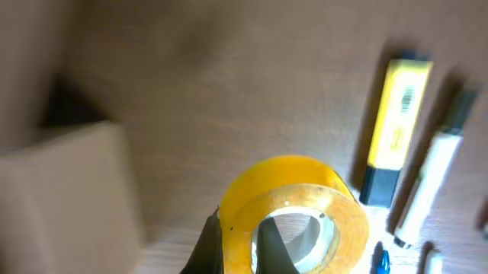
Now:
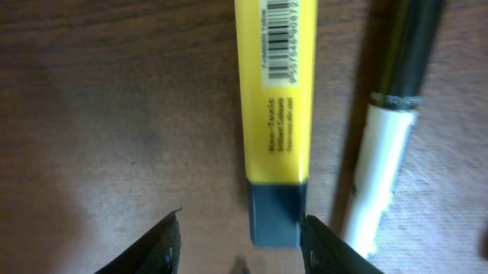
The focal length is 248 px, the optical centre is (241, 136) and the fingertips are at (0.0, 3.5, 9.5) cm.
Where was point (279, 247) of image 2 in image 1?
[379, 205]
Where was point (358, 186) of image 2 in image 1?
[423, 176]
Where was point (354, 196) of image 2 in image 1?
[420, 183]
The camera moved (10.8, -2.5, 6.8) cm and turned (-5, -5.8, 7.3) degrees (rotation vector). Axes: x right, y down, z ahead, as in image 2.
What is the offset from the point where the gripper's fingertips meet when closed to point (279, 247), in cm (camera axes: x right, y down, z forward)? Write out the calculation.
In image 1: (379, 205)
Lens distortion: small
Corrected for the turn = (379, 205) rotated by (5, 5.8, -7.3) degrees = (418, 166)
Disparity in x = 418 − 279 = 139 px
Pixels from centre = 418 − 241 = 177 px
Depth = (focal length × move right − pixels from centre × move ahead) / disparity = (248 × 10.8 − 177 × 6.8) / 139 = (2678.4 − 1203.6) / 139 = 1474.8 / 139 = 10.6 cm
Right of the camera = (x − centre x) × depth / focal length = (279 − 241) × 10.6 / 248 = 1.6 cm
Down from the camera = (y − centre y) × depth / focal length = (247 − 136) × 10.6 / 248 = 4.7 cm
From the fingertips = (right, down, depth) − fingertips = (1.6, 4.7, 10.6) − (0.0, 3.5, 9.5) = (1.6, 1.2, 1.1) cm
Would closing now pinch that exact spot? maybe
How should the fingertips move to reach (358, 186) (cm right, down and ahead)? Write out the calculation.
In image 1: (423, 176)
Lens distortion: small
Corrected for the turn = (423, 176) rotated by (5, 5.8, -7.3) degrees = (466, 130)
Disparity in x = 466 − 358 = 108 px
Pixels from centre = 466 − 241 = 225 px
Depth = (focal length × move right − pixels from centre × move ahead) / disparity = (248 × 10.8 − 225 × 6.8) / 108 = (2678.4 − 1530) / 108 = 1148.4 / 108 = 10.6 cm
Right of the camera = (x − centre x) × depth / focal length = (358 − 241) × 10.6 / 248 = 5.0 cm
Down from the camera = (y − centre y) × depth / focal length = (186 − 136) × 10.6 / 248 = 2.1 cm
From the fingertips = (right, down, depth) − fingertips = (5.0, 2.1, 10.6) − (0.0, 3.5, 9.5) = (5.0, -1.4, 1.1) cm
Would closing now pinch that exact spot? no
